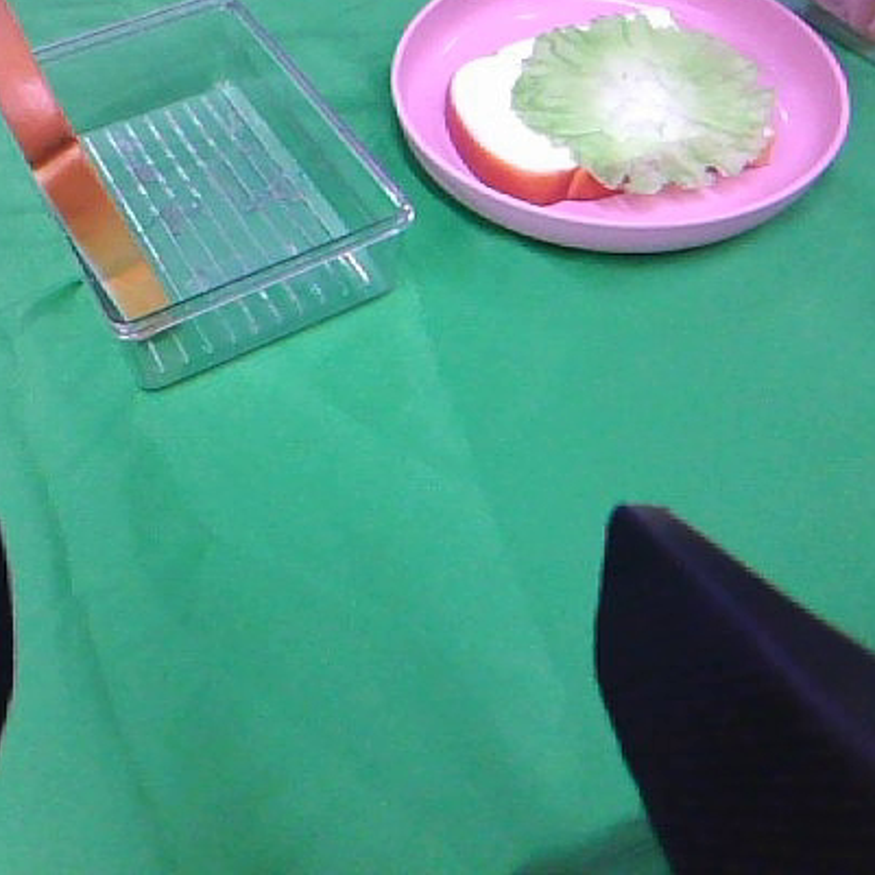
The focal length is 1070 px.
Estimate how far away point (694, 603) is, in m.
0.095
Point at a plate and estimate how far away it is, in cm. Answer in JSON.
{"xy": [513, 1], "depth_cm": 58.1}
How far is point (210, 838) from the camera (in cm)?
33.2
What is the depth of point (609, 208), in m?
0.492
